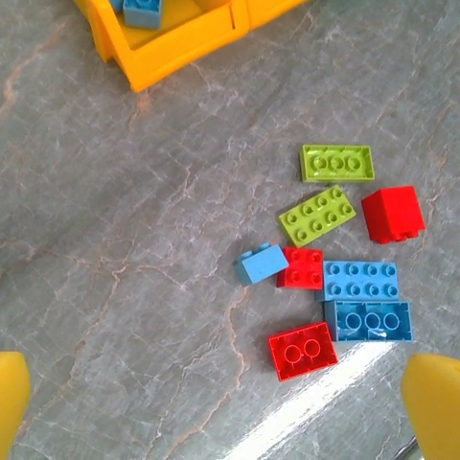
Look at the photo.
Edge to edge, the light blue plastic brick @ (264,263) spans 2.1 cm.
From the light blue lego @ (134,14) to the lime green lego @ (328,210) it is 23.9 cm.
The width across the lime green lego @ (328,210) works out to 3.1 cm.
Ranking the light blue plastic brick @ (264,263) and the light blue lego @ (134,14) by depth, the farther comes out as the light blue lego.
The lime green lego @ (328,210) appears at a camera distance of 32.4 cm.
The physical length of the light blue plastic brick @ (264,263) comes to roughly 3.9 cm.
